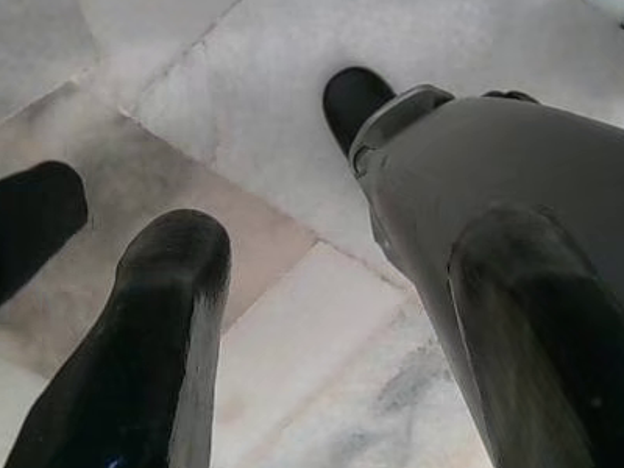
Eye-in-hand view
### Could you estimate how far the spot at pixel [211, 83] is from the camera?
571 mm

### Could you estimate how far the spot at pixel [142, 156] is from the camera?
590 mm

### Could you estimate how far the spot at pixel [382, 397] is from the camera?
654 mm

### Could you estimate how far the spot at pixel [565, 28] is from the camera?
554 mm

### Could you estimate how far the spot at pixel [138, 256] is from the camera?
86 mm

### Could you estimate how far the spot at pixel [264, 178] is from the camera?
593 mm

